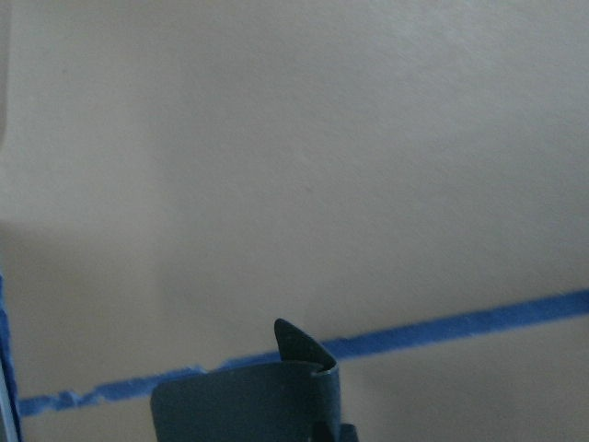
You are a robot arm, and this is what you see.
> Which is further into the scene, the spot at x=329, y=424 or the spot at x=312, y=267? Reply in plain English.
the spot at x=312, y=267
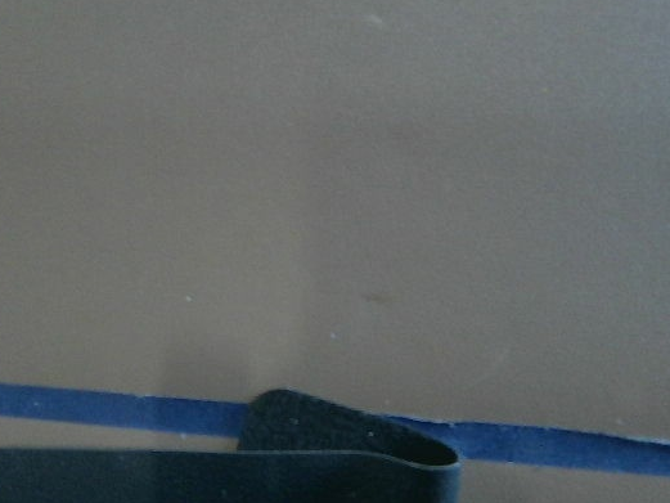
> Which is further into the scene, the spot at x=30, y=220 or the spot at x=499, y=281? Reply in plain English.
the spot at x=30, y=220
